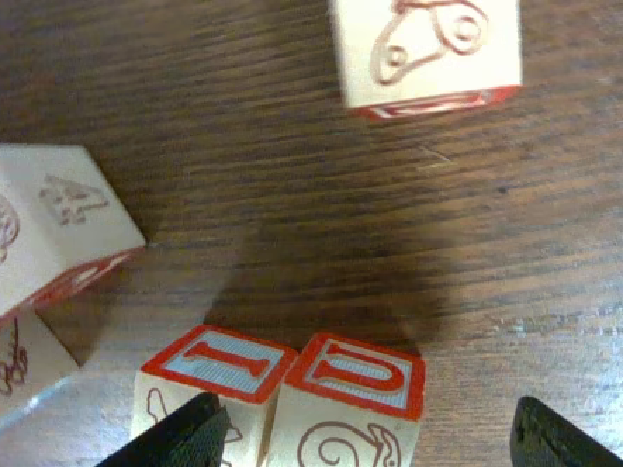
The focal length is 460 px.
1. Using the usual image convention with the origin at the top-left corner, which has a greater row index: the red-faced cube located at (349, 410) or the pale cube located at (27, 227)?
1: the pale cube 2: the red-faced cube
2
2. If the photo were rotated 180 degrees, which side of the pale cube located at (27, 227) would the red-faced cube located at (349, 410) be on, left or right?
1: left 2: right
1
3. Mirror the photo across its vertical centre line. From the pale cube located at (27, 227), which way is the red-faced cube located at (349, 410) now, right or left?
1: left 2: right
1
